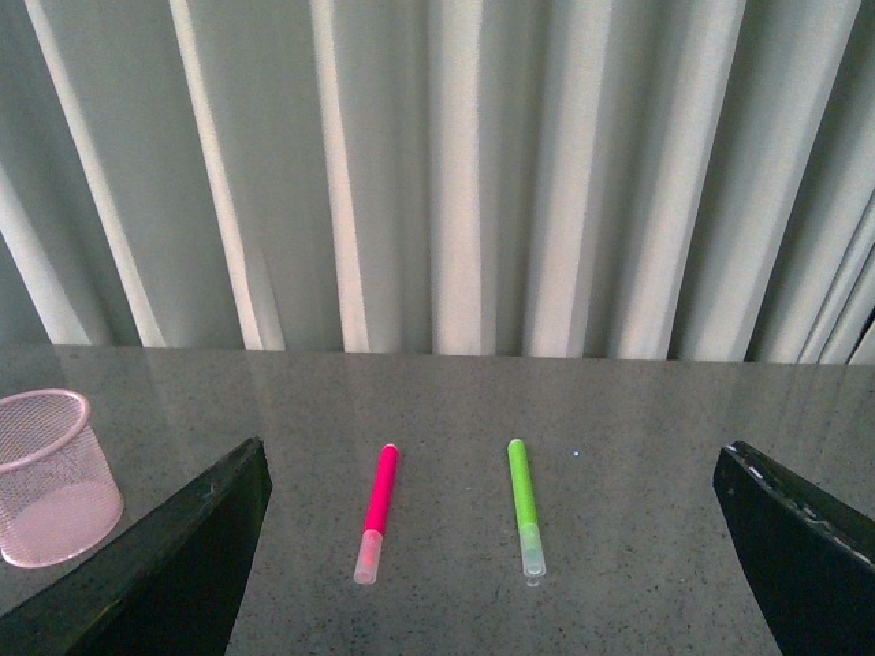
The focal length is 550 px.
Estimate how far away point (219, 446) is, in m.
0.514
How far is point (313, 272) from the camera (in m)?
0.660
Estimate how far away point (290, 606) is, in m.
0.368
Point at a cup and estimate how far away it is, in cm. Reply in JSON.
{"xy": [48, 479], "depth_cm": 36.4}
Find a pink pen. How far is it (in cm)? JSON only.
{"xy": [376, 525], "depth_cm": 41.3}
